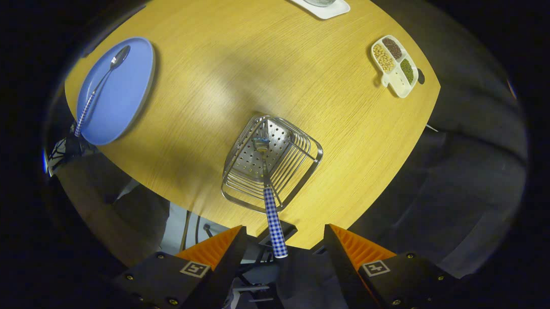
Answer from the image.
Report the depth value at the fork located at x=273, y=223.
about 0.16 m

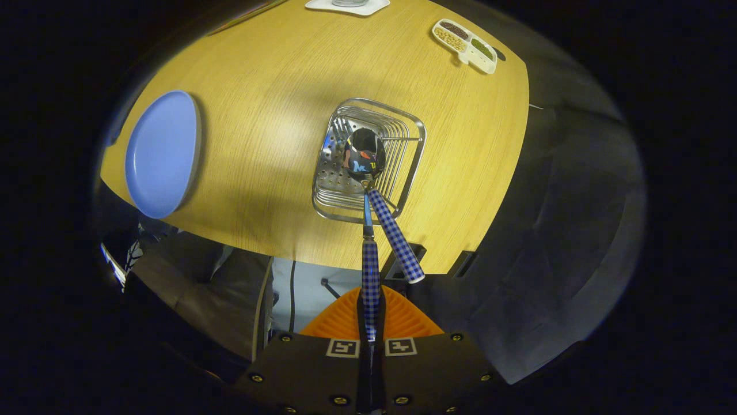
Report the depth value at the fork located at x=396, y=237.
about 0.14 m

